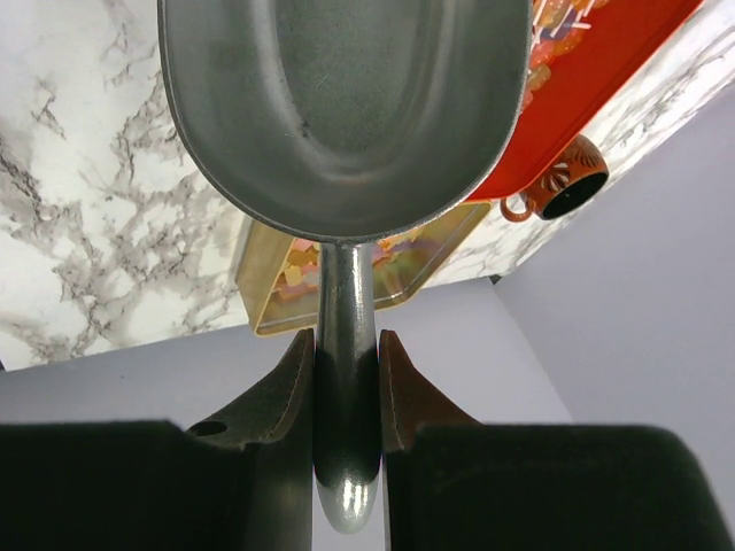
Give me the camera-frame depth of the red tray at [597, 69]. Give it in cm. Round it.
31 centimetres
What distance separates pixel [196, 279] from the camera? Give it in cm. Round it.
40 centimetres
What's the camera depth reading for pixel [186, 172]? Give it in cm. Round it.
29 centimetres
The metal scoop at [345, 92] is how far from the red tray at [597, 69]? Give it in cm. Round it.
26 centimetres
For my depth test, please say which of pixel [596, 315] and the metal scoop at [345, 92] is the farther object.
pixel [596, 315]
